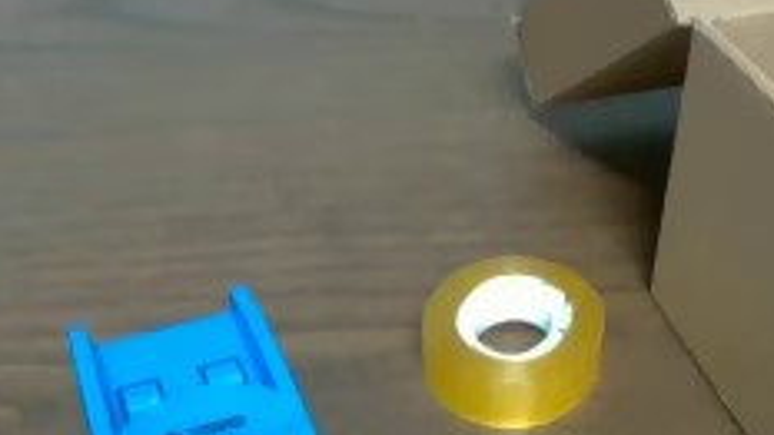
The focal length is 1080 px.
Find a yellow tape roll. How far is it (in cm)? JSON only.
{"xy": [503, 390], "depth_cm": 30.8}
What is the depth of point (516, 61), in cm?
47.3
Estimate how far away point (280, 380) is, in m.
0.283
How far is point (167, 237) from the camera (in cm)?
36.7
